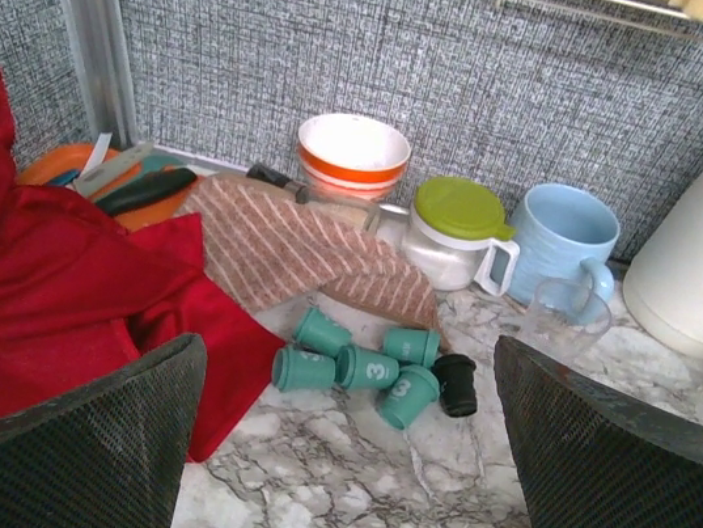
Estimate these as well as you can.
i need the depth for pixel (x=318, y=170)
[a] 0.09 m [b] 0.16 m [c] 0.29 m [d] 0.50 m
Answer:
d
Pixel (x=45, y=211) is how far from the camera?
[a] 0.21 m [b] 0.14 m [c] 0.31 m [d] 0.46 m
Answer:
d
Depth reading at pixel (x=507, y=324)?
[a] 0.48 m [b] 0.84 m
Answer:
a
